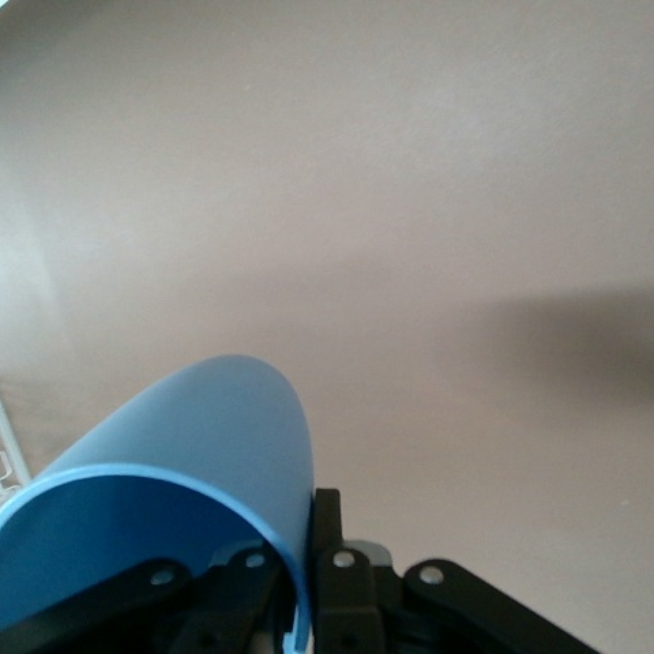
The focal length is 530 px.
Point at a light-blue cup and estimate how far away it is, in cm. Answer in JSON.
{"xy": [195, 470], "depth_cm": 10.9}
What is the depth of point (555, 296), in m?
0.336
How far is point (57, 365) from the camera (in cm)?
69.9
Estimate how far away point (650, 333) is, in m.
0.313
